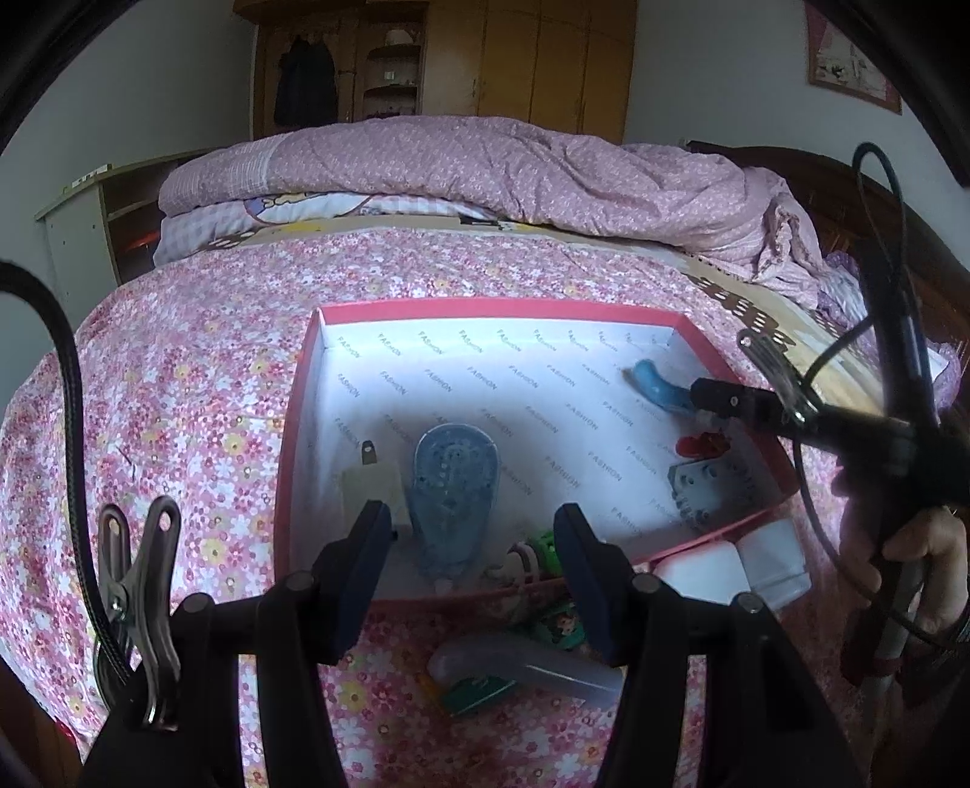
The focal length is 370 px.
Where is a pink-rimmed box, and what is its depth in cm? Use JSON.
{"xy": [301, 388], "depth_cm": 17.6}
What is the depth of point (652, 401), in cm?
23.7
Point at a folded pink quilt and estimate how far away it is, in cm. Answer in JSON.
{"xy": [485, 170], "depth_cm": 61.5}
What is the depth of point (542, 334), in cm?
26.2
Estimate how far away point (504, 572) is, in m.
0.137
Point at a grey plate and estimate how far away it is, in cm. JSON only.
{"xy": [707, 485], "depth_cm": 18.9}
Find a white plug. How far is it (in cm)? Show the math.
Pixel: (371, 485)
Edges: (340, 489), (401, 481)
Size in pixels = √((401 − 340)² + (489 − 481)²) = 62 px
Real size ≈ 2.6 cm
Distance = focal length × real size / size in pixels = 370 × 2.6 / 62 = 15.5 cm
